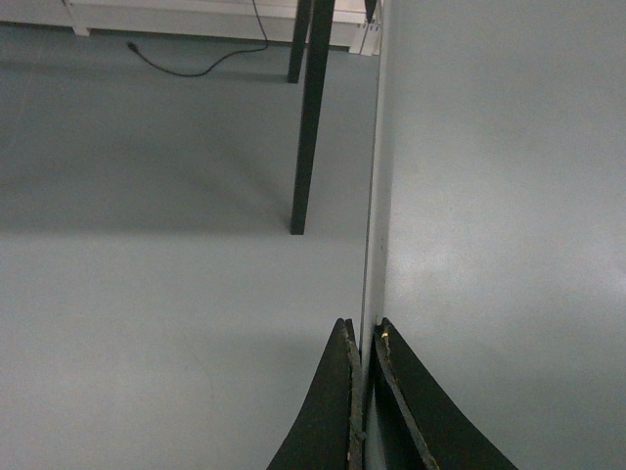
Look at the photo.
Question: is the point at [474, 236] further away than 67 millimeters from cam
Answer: Yes.

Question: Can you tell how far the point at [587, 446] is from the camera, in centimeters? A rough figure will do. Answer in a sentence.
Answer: Looking through the camera, the point at [587, 446] is about 11 centimeters away.

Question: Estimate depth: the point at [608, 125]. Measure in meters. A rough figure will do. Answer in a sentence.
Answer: The point at [608, 125] has a depth from the camera of 0.13 meters.

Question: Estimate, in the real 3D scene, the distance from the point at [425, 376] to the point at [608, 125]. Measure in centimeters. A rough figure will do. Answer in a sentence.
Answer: Going straight from the point at [425, 376] to the point at [608, 125] covers 11 centimeters.

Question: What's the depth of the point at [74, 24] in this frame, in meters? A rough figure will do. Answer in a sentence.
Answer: Measured from the camera, the point at [74, 24] is 1.24 meters away.

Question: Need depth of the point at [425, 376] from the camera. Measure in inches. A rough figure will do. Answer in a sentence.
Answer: Looking through the camera, the point at [425, 376] is about 3 inches away.

